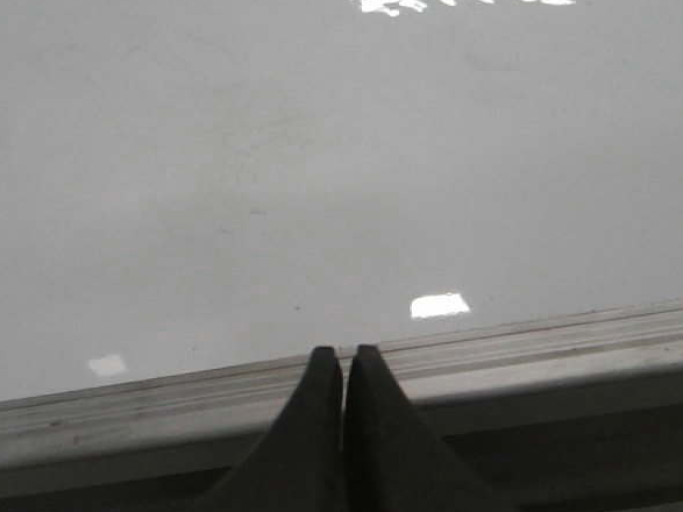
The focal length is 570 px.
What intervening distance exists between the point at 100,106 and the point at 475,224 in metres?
0.127

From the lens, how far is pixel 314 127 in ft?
0.602

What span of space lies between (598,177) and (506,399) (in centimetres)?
7.4

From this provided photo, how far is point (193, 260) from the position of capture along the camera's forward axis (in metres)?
0.185

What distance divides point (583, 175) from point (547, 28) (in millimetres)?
48

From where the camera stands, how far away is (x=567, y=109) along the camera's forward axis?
0.178 meters

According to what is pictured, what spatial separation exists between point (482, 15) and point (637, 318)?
105 mm

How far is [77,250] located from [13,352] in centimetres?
3.8

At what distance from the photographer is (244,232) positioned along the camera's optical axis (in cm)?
18.5

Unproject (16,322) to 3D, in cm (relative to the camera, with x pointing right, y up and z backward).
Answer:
(-10.5, -2.1, -18.9)

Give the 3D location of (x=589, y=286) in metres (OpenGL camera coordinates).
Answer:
(0.076, -0.009, -0.177)

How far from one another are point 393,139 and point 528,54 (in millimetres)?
50

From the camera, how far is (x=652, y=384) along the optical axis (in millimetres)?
174

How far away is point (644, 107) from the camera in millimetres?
176

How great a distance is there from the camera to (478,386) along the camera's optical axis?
6.86 inches

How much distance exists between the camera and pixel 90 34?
0.616 ft

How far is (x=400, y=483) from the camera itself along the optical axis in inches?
2.80

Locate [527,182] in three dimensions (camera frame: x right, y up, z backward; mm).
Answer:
(58, 23, -179)
